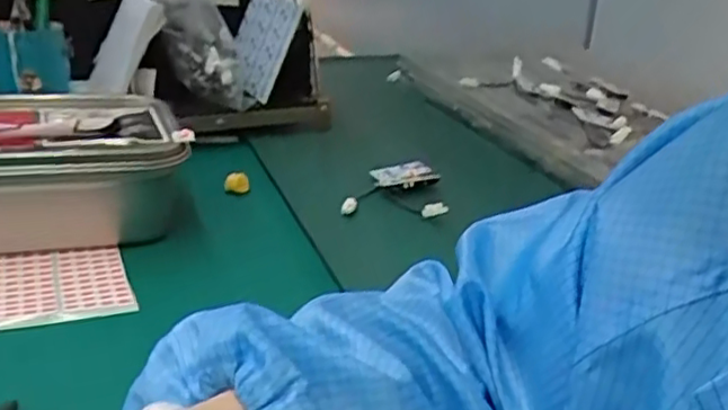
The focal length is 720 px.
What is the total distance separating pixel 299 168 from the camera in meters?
0.882

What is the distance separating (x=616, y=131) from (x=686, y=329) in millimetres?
552

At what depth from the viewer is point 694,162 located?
286 mm

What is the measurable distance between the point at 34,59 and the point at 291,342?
2.108 ft

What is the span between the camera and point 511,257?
0.409m

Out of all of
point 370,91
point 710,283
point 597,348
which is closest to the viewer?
point 710,283

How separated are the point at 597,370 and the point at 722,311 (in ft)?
0.189

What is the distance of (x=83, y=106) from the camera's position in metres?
0.677

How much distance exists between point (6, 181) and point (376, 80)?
574 millimetres

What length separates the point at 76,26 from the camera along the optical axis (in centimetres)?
89.5

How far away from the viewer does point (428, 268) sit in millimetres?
453

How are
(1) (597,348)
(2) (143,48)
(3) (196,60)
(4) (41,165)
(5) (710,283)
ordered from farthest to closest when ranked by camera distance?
(3) (196,60) → (2) (143,48) → (4) (41,165) → (1) (597,348) → (5) (710,283)

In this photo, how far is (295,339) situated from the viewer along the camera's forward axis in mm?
302

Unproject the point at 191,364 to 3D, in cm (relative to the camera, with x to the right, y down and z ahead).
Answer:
(-7.2, 6.6, 30.0)

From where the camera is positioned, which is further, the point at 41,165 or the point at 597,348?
the point at 41,165

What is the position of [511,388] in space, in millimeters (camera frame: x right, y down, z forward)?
(75, 93, 365)

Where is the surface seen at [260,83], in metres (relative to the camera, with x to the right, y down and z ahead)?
(-0.123, -0.144, 0.856)

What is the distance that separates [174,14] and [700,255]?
650mm

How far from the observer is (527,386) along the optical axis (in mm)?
355

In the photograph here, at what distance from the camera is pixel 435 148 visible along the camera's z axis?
2.843 ft

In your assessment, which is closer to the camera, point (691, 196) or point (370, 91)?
point (691, 196)

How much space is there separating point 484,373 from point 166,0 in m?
0.560

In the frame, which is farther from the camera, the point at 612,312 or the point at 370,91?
the point at 370,91
